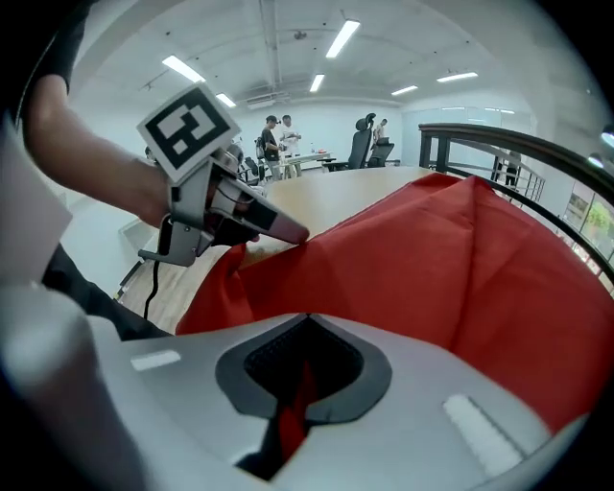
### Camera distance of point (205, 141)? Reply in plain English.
I'd estimate 8.4 cm.

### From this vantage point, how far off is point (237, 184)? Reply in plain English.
Looks like 11.6 cm.

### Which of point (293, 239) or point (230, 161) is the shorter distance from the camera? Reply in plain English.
Point (230, 161), it seems.

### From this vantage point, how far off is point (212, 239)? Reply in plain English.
The depth is 13.4 cm.

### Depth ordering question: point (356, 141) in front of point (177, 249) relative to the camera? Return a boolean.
false

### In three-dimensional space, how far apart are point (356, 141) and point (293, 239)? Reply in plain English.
Around 174.8 cm.

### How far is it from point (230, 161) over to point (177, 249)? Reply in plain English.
It's about 10.4 cm.

